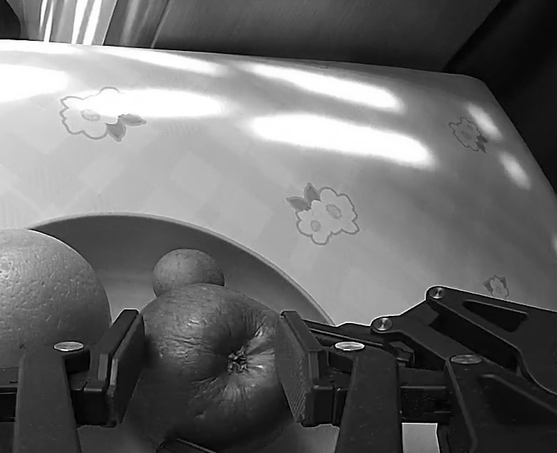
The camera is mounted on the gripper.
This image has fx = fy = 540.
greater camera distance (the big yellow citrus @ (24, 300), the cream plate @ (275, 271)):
The cream plate
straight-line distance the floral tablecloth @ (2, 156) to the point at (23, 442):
7.9 inches
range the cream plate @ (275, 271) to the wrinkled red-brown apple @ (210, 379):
3.4 inches
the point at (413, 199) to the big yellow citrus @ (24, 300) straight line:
10.5 inches
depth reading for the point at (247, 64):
14.0 inches
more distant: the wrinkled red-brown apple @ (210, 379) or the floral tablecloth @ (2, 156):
The floral tablecloth
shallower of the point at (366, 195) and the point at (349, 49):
The point at (366, 195)
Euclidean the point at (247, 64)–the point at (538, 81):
13.2 inches
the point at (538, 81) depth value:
19.8 inches
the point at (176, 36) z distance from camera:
13.8 inches
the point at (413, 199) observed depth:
13.8 inches
